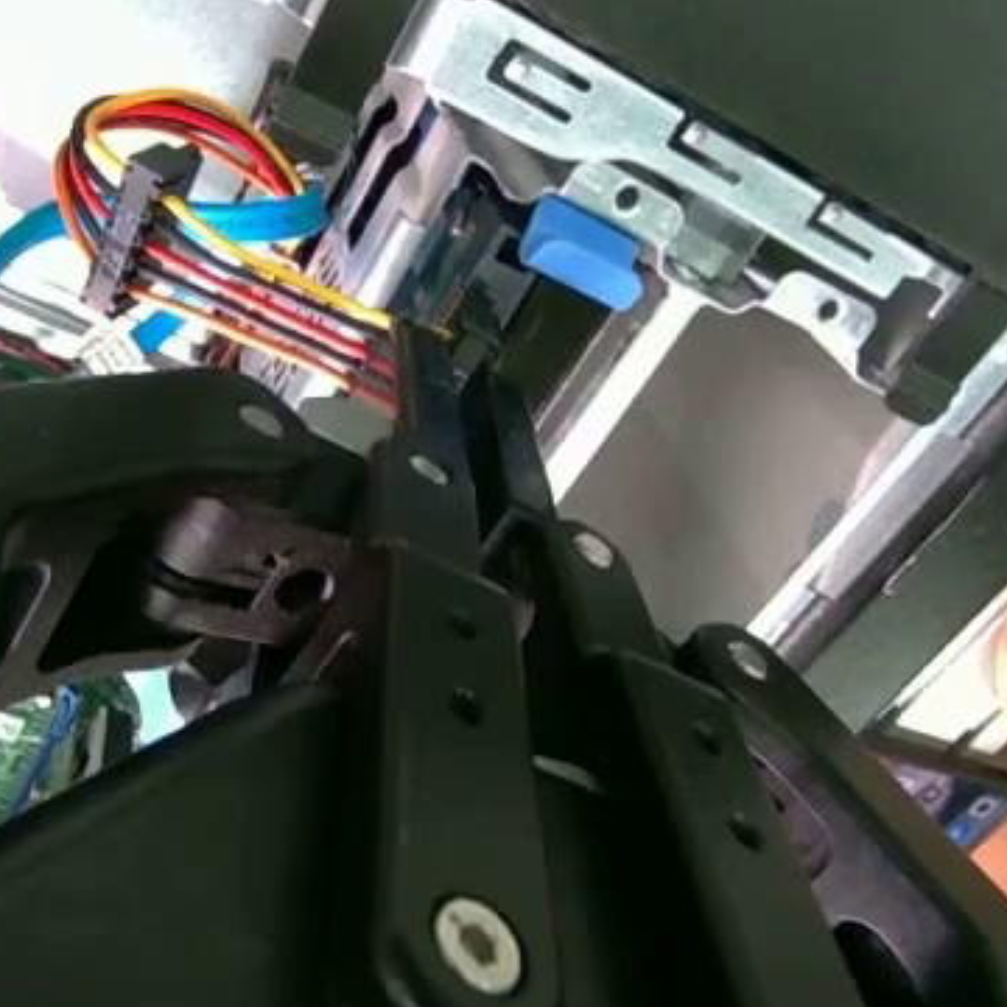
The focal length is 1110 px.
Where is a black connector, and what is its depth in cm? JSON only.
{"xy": [160, 172], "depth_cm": 15.2}
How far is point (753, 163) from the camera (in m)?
0.134
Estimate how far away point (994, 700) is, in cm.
43.7
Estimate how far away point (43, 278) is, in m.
0.307
